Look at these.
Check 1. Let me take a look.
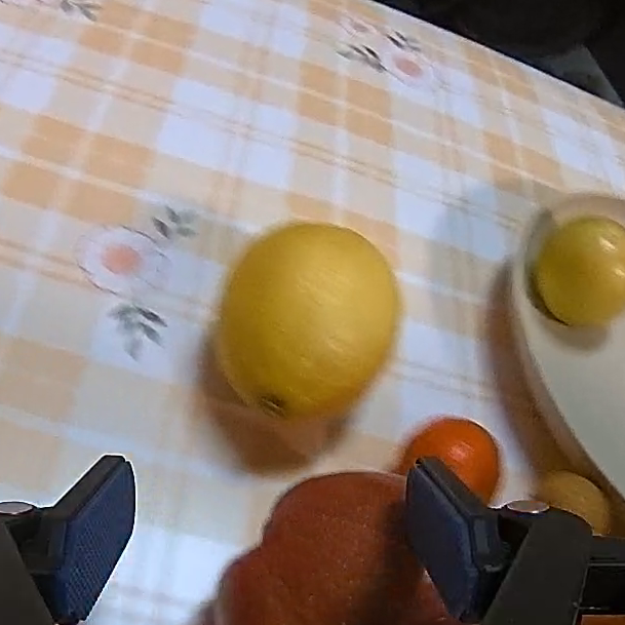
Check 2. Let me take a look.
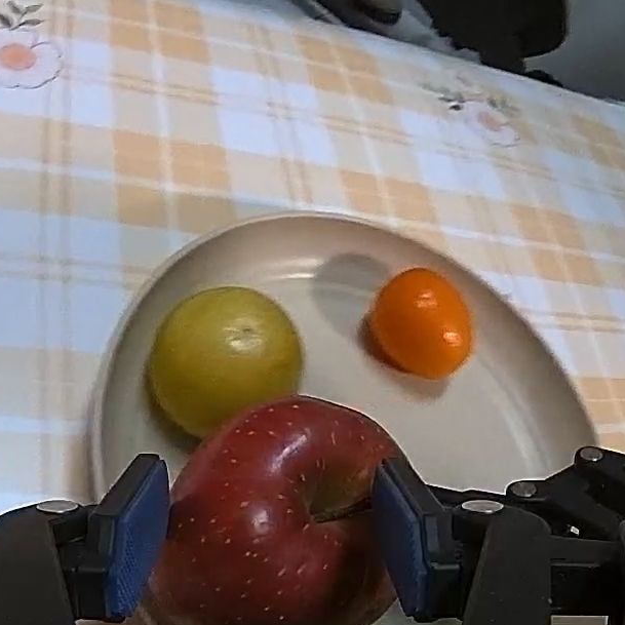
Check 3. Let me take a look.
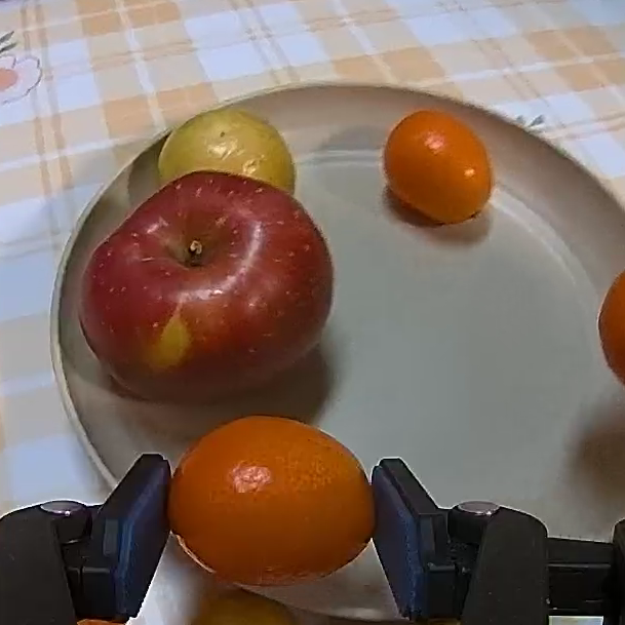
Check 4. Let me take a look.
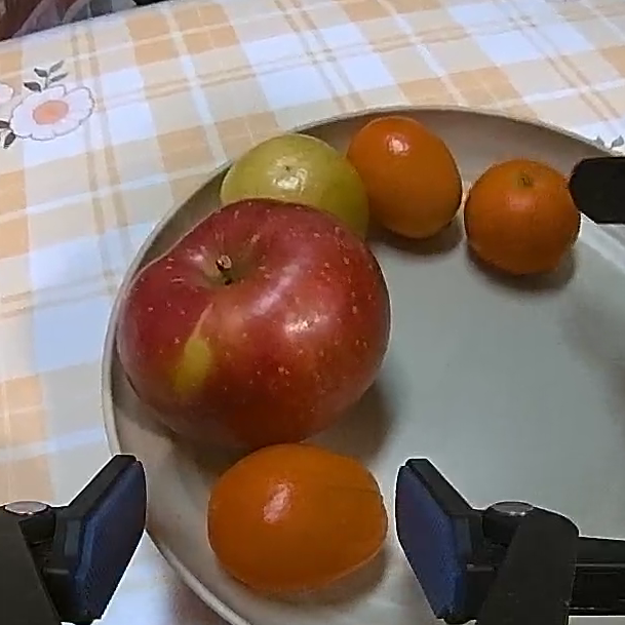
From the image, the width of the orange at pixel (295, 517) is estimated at four centimetres.
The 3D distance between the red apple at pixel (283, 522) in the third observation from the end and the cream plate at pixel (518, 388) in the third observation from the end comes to nineteen centimetres.
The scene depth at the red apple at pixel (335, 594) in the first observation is fourteen centimetres.
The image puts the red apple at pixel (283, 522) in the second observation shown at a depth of fourteen centimetres.
